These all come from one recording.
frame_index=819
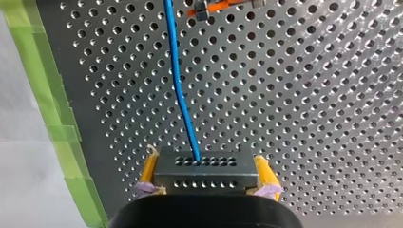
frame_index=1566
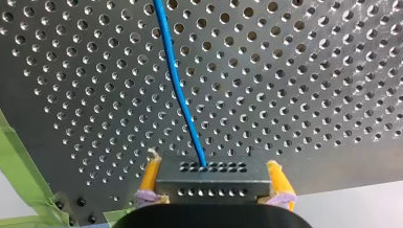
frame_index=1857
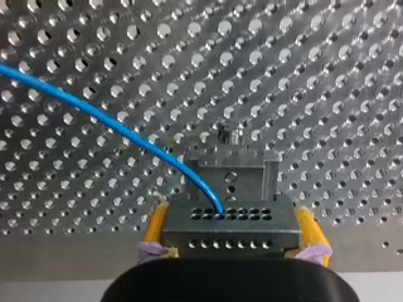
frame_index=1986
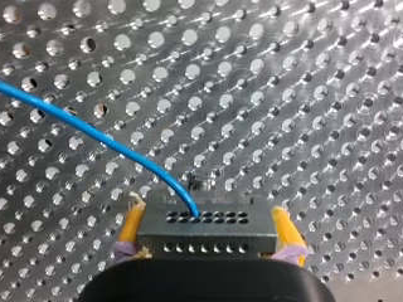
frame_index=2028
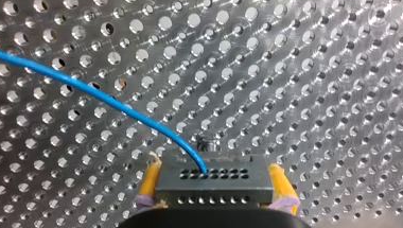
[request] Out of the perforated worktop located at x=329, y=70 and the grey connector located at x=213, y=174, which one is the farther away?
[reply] perforated worktop
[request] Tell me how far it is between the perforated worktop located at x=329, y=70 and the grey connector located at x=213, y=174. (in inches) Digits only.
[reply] 6.2
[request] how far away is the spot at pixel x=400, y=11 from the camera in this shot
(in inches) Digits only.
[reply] 8.6
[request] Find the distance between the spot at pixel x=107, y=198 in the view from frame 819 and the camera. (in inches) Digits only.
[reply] 17.4
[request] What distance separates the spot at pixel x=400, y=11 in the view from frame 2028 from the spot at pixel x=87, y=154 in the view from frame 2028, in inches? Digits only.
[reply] 9.9
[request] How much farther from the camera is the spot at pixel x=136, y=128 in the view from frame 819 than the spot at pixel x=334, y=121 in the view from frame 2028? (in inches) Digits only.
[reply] 4.8
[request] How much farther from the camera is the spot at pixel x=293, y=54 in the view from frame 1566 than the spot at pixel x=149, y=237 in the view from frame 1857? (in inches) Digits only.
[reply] 6.3
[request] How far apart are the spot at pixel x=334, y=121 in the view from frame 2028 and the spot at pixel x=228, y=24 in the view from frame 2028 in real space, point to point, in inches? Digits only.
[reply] 4.4
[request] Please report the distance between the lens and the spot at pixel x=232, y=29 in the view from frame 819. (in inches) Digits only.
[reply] 11.7
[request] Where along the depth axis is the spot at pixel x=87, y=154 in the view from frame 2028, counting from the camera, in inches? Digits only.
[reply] 10.2
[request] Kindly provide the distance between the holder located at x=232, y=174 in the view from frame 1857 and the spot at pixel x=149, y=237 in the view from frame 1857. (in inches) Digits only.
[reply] 2.2
